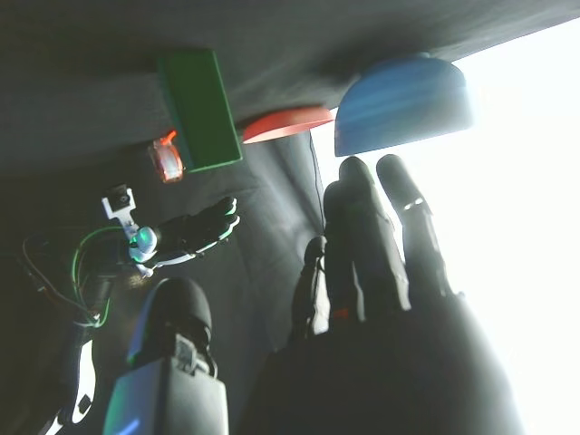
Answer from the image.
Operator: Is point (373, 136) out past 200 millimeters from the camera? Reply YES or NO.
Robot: YES
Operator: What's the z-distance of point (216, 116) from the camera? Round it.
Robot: Estimated at 15 centimeters.
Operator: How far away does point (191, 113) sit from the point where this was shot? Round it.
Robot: It's roughly 15 centimeters from the lens.
